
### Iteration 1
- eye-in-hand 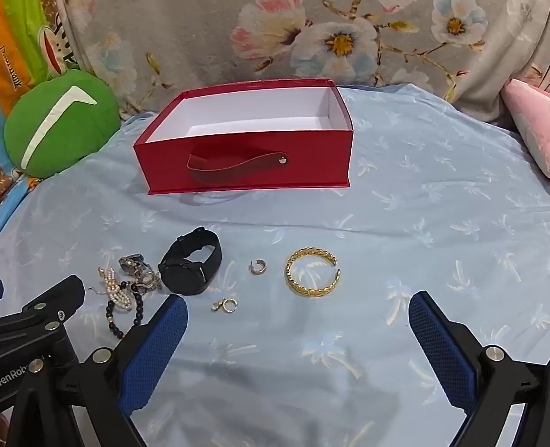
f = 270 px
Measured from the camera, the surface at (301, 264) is 29.8 cm away.

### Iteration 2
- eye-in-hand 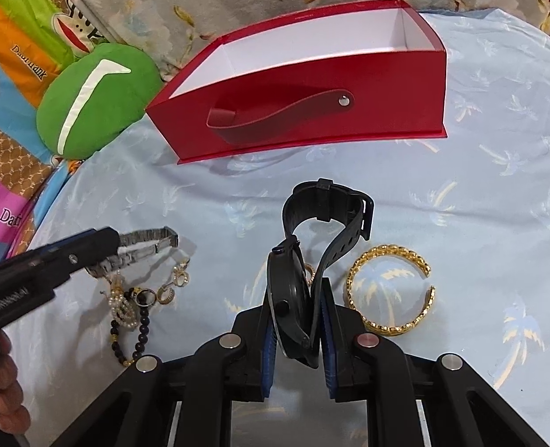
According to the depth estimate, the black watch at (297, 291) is 9.8 cm from the camera.
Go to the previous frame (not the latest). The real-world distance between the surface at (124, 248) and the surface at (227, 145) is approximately 20.1 cm.
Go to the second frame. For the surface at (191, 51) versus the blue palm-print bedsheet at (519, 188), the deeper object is the surface at (191, 51).
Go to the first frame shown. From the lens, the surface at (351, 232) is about 32.8 cm away.
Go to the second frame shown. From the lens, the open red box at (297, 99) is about 23.8 cm away.
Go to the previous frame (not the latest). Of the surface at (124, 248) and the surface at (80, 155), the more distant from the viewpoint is the surface at (80, 155).
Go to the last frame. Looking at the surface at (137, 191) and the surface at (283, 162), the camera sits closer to the surface at (283, 162).
